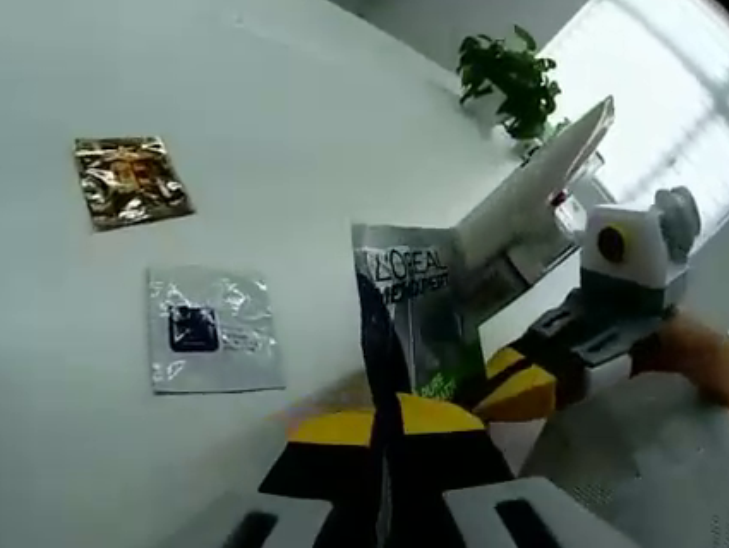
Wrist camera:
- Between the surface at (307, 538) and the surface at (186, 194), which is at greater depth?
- The surface at (186, 194)
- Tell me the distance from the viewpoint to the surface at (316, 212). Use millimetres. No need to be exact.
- ~258 millimetres
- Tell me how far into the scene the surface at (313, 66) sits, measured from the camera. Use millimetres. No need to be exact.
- ~442 millimetres
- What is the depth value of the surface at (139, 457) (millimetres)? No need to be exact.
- ~105 millimetres
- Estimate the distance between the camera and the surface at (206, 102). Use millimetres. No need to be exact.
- ~251 millimetres
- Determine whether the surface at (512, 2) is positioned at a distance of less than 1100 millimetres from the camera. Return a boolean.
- False
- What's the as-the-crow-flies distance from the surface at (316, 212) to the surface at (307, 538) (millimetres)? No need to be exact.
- ~227 millimetres
